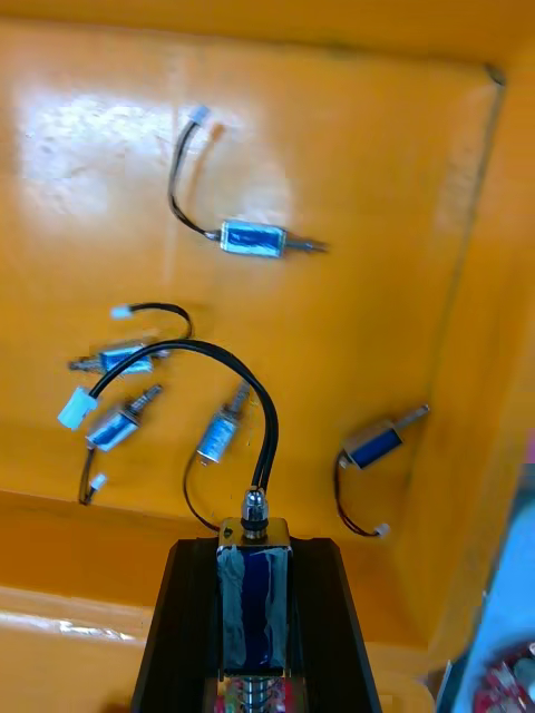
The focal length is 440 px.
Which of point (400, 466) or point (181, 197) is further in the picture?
point (400, 466)

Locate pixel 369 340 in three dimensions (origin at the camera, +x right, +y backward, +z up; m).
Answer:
(0.061, -0.239, 0.003)

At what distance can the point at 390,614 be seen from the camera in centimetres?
22.9

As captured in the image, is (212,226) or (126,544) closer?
(212,226)

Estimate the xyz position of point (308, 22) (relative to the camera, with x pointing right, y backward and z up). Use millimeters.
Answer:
(23, -190, 142)

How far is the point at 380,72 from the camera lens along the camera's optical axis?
20.5cm

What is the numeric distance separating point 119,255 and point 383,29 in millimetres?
164

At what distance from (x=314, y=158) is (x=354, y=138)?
2.1 centimetres

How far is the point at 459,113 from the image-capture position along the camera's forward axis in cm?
20.7

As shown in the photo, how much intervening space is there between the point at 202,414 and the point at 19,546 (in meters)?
0.126

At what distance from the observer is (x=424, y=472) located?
0.244 meters

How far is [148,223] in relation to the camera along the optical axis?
0.756 feet

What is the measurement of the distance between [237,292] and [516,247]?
13.1 cm

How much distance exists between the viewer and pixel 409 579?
0.791 feet

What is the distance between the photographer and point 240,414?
255mm

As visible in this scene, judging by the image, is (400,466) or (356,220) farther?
(400,466)

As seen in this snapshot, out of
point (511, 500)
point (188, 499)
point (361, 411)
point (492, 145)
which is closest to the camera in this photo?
point (511, 500)

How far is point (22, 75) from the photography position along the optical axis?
215 mm

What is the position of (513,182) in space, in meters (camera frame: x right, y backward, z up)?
(0.111, -0.188, 0.071)

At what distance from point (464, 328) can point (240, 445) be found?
0.139 m

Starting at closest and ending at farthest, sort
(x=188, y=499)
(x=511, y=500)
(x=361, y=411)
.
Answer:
(x=511, y=500)
(x=361, y=411)
(x=188, y=499)

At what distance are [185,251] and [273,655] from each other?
0.611ft

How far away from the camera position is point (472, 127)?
0.682 feet
